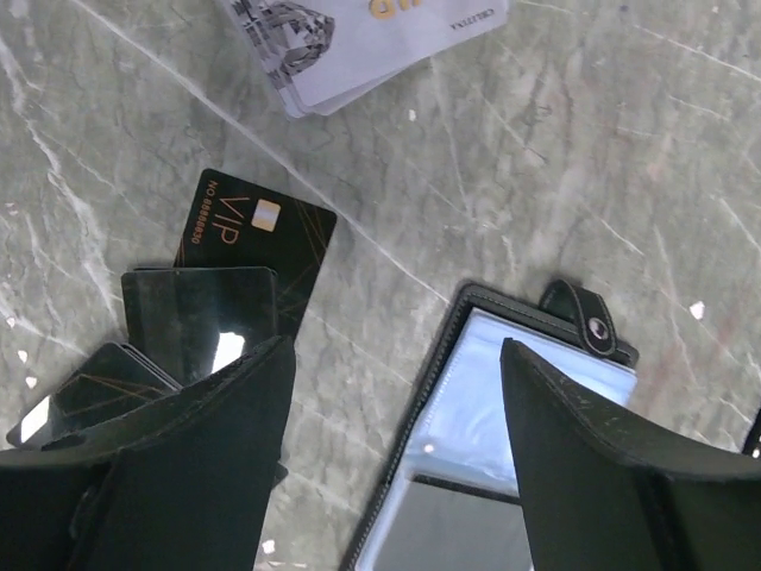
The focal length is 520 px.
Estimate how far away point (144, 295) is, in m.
0.19
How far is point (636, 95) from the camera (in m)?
0.23
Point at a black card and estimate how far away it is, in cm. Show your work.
Pixel: (256, 226)
Opposite edges: (185, 230), (317, 276)
Size in pixels = sqrt((317 - 185)^2 + (276 - 230)^2) = 140 px
True size: about 5.3 cm
Distance from the camera = focal length * true size / size in pixels = 520 * 5.3 / 140 = 19.7 cm
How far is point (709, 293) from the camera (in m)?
0.27
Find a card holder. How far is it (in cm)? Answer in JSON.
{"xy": [557, 324], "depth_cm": 24.2}
